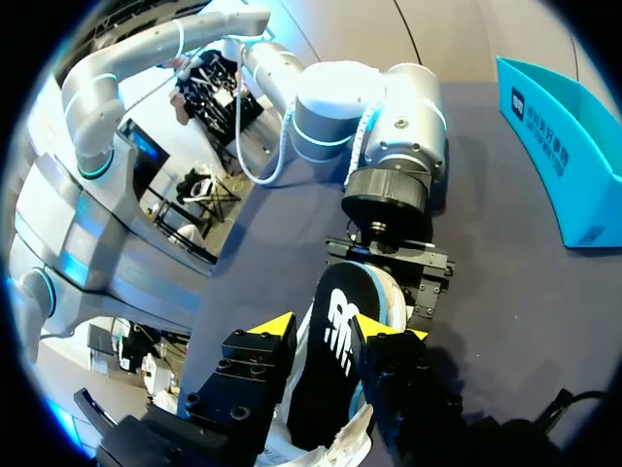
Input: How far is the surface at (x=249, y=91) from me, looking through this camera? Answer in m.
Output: 1.019 m
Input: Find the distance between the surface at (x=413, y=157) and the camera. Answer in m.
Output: 0.182 m
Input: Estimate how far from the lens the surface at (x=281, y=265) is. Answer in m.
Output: 0.327 m
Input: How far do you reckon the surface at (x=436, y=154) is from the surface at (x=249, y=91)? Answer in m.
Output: 1.360 m
